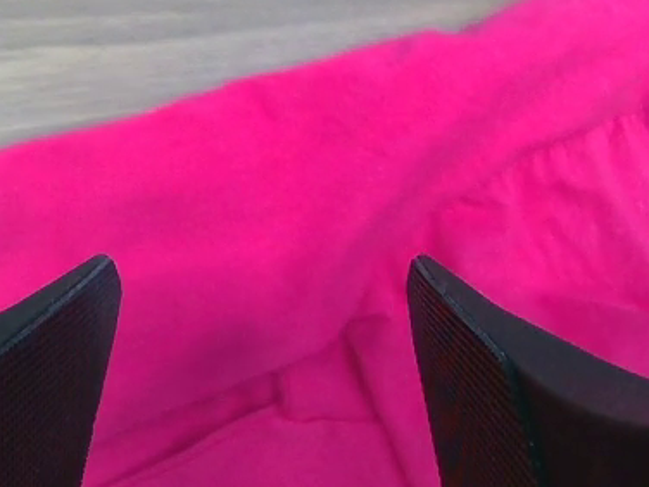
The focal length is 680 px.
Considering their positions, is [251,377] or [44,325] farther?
[251,377]

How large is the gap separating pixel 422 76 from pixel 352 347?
0.103m

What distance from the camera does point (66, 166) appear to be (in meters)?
0.215

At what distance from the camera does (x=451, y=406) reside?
117 mm

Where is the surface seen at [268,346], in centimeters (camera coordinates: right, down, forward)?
(-1.9, 3.4, 22.6)

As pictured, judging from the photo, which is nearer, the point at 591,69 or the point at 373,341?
the point at 373,341

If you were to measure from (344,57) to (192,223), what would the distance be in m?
0.084

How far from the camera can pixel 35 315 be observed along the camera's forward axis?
4.18 inches

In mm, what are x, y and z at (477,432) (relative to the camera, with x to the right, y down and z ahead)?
(22, 27, 101)

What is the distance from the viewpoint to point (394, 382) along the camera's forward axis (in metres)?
0.239

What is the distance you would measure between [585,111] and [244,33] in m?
0.139

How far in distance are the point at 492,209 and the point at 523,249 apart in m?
0.020

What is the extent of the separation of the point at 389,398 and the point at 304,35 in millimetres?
137

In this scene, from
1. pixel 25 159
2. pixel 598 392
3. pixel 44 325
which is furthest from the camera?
pixel 25 159

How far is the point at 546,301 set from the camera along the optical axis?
26.5 centimetres

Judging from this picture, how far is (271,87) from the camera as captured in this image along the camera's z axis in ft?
0.776

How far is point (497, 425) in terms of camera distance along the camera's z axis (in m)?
0.091

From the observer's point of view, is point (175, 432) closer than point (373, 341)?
Yes

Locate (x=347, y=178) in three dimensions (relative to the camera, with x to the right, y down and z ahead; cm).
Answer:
(0.8, -2.4, 24.4)

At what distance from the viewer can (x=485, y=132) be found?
258 millimetres

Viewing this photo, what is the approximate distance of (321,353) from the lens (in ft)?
0.770

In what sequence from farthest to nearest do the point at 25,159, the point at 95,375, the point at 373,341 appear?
the point at 373,341, the point at 25,159, the point at 95,375

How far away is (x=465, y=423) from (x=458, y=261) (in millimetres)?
150
